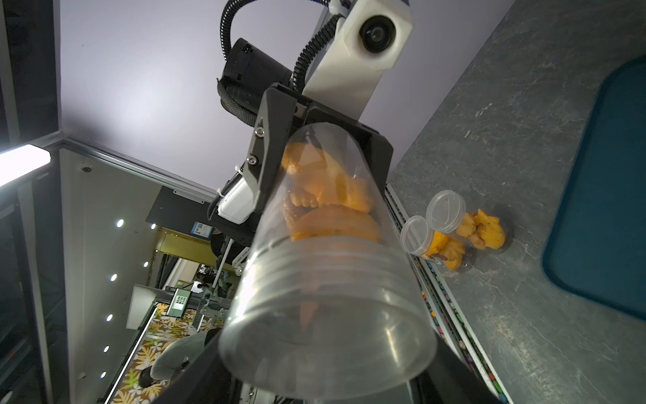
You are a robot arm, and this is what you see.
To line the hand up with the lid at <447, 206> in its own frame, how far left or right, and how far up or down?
19 centimetres right, then 8 centimetres down.
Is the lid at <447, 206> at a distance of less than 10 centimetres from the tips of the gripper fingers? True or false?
False.
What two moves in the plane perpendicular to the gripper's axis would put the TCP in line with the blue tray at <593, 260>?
32 centimetres right, then 10 centimetres down.
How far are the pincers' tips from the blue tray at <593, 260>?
37 centimetres.
